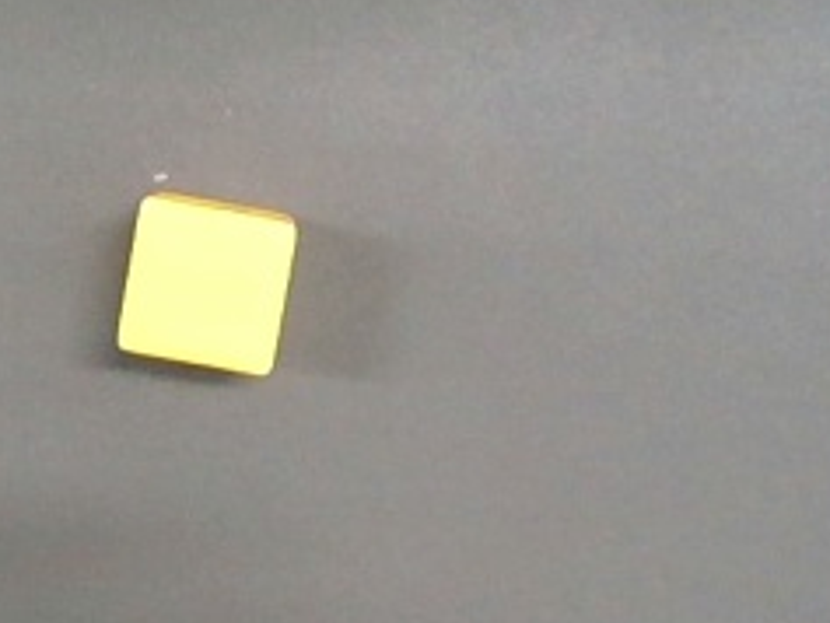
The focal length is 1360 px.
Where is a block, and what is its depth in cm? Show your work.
Position in the image: (208, 274)
Edges: (192, 362), (222, 200)
Apparent size = √((222 - 192)² + (362 - 200)²) = 165 px
Actual size ≈ 5.2 cm
Distance from the camera = focal length × actual size / apparent size = 1360 × 5.2 / 165 = 42.9 cm
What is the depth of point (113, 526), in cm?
49.4
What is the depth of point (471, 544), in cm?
49.4
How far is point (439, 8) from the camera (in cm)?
46.0
